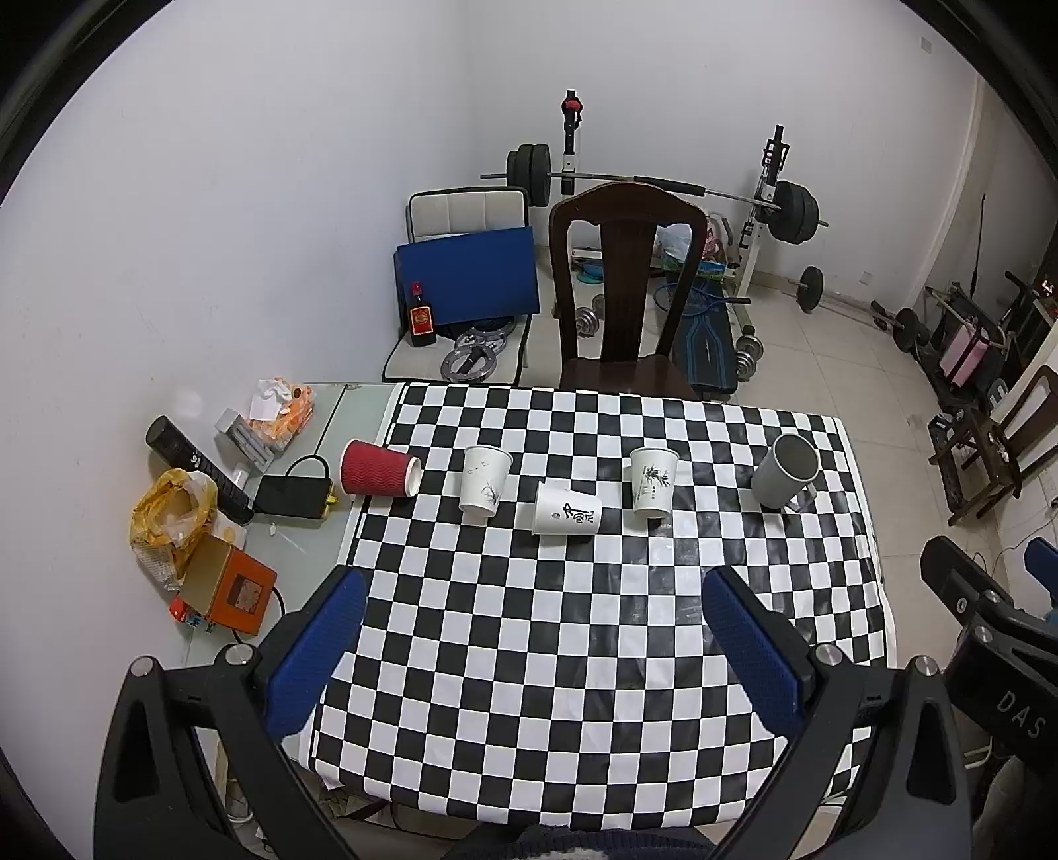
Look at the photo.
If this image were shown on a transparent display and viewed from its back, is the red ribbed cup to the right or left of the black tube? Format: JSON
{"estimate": "left"}
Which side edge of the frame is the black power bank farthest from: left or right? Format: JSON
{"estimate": "right"}
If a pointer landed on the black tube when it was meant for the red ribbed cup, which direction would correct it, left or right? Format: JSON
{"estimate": "right"}
